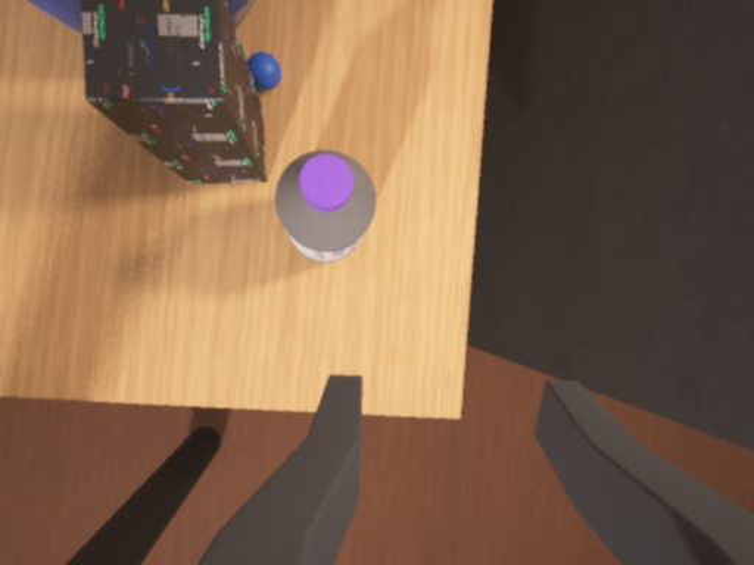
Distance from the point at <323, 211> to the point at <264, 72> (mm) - 186 mm
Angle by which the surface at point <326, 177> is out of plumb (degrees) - 90 degrees
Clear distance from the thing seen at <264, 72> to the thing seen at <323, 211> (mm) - 96 mm
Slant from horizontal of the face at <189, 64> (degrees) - 0 degrees
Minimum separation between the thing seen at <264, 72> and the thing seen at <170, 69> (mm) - 12 mm
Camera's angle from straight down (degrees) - 8 degrees
